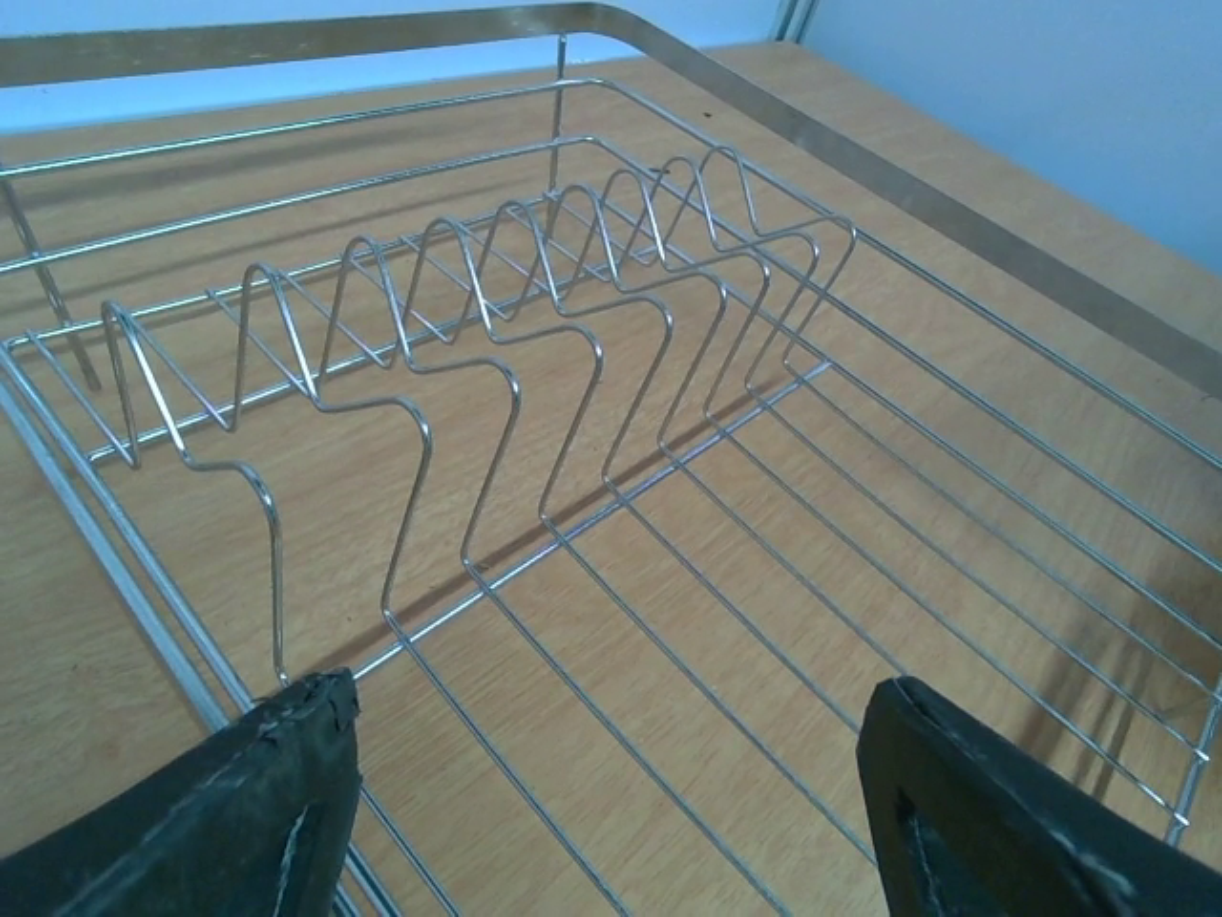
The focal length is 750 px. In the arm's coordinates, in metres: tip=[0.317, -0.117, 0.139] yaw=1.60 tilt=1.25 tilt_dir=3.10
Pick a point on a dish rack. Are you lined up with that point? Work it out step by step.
Dish rack: at (655, 467)
Where the gripper would land if it went straight down: below the picture
Error right in the picture ~ 0.046 m
Error up in the picture ~ 0.177 m
Picture right, in the arm's axes = (cos(yaw), sin(yaw)) = (cos(1.60), sin(1.60)) = (-0.029, 1.000)
Picture up, in the arm's axes = (-sin(yaw), cos(yaw)) = (-1.000, -0.029)
Move = error right * picture right + error up * picture up = 0.046 * (-0.029, 1.000) + 0.177 * (-1.000, -0.029) = (-0.178, 0.041) m
Goal = tip + move = (0.317, -0.117) + (-0.178, 0.041) = (0.139, -0.076) m
Distance to move = sqrt((-0.178)**2 + 0.041**2) = 0.183 m
Lined up (within 0.02 m)? 0.183 >= 0.02, so no
